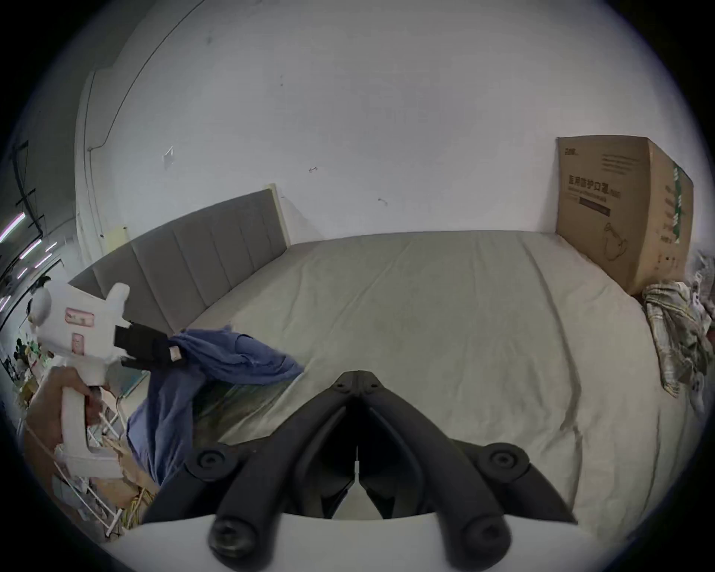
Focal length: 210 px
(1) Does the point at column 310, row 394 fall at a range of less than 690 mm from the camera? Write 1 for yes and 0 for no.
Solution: 1
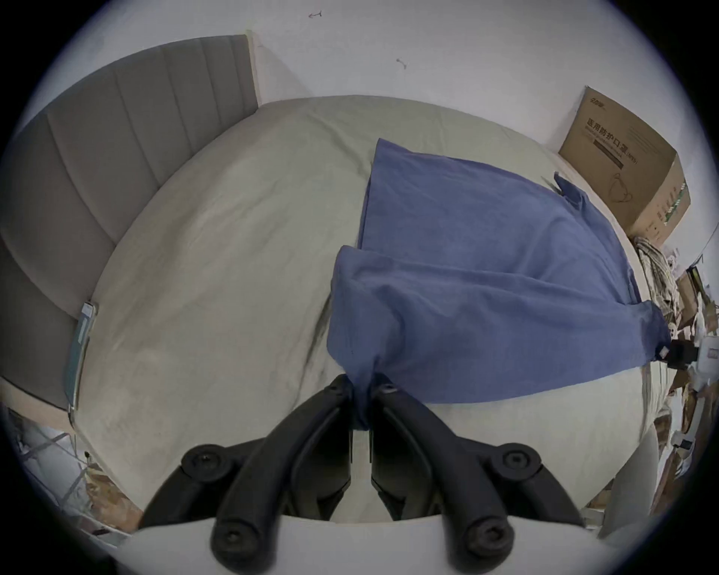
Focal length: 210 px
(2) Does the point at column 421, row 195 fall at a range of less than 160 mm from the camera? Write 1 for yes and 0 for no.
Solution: 0
